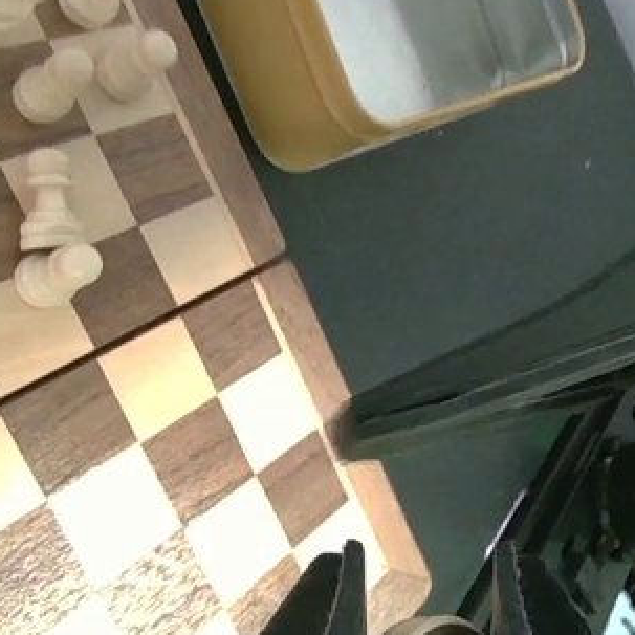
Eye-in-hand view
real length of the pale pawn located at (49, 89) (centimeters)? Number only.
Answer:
2.4
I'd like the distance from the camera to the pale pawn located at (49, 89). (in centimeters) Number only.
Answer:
22.7
